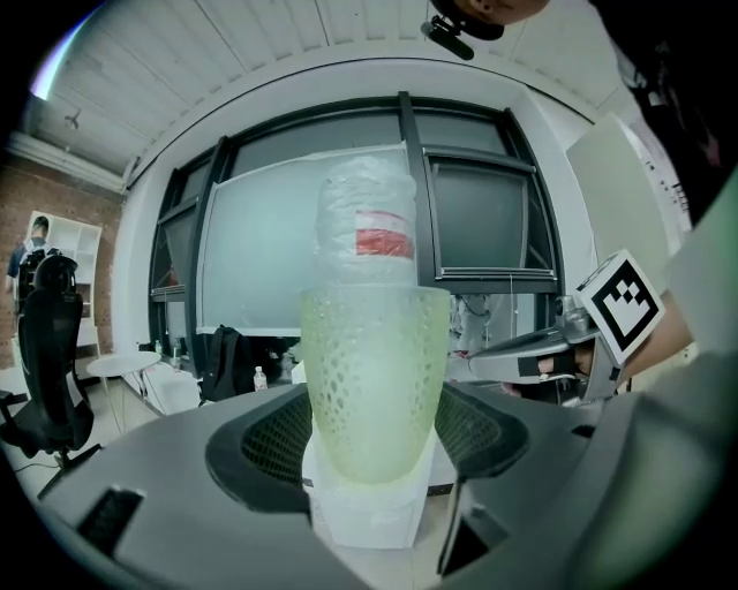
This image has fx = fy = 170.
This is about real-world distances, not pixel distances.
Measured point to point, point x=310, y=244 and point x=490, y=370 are 1047 mm apart.
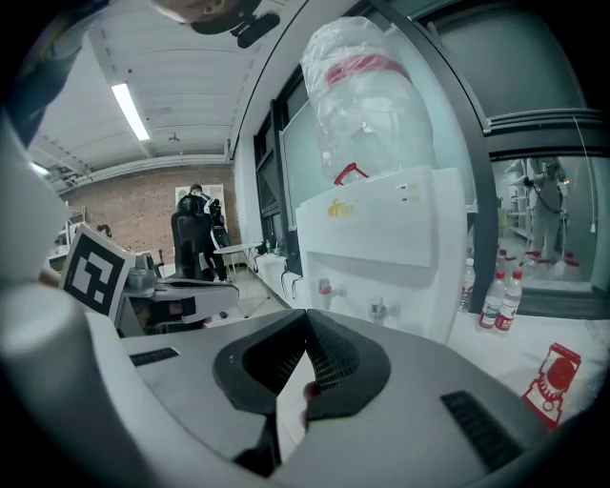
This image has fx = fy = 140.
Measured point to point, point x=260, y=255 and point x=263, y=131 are 2227 mm apart.
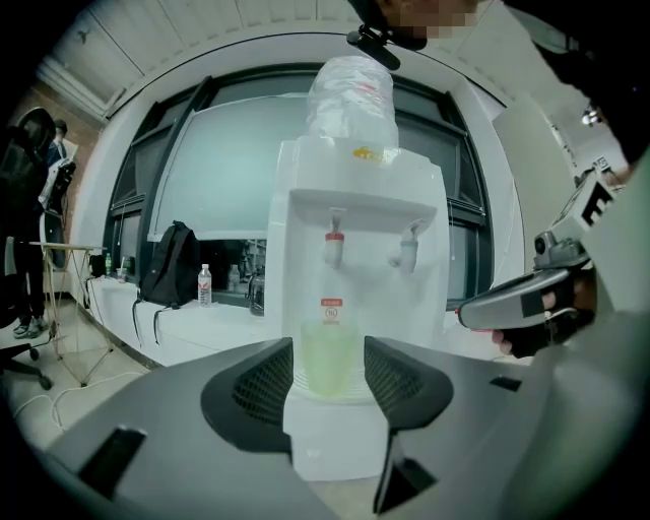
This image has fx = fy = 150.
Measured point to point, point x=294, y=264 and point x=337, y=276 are 72 mm apart.
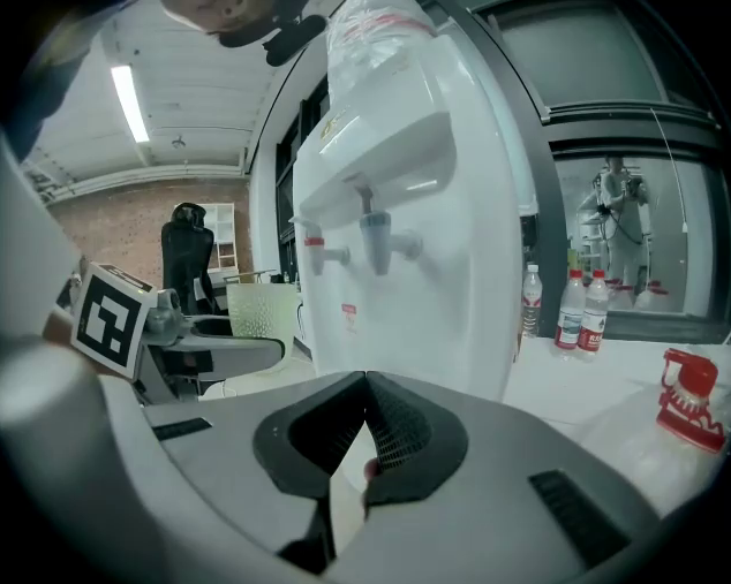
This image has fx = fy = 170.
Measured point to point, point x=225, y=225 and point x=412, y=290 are 3475 mm apart.
